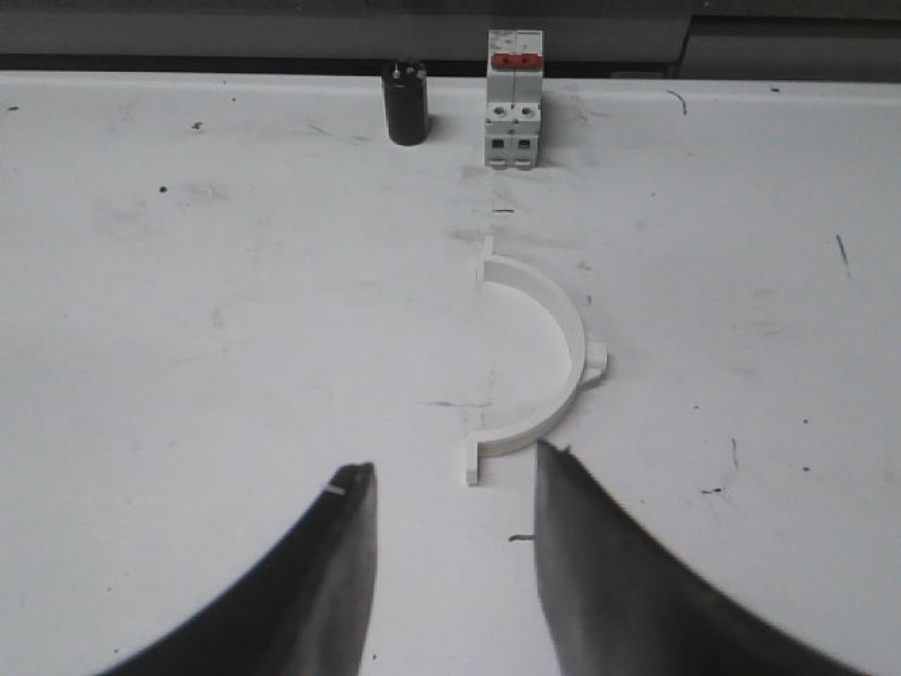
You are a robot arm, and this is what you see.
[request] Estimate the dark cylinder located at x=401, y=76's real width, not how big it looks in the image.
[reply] 2.7 centimetres
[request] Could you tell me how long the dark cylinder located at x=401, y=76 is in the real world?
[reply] 5.6 centimetres
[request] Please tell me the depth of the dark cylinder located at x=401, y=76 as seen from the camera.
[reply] 45.6 centimetres
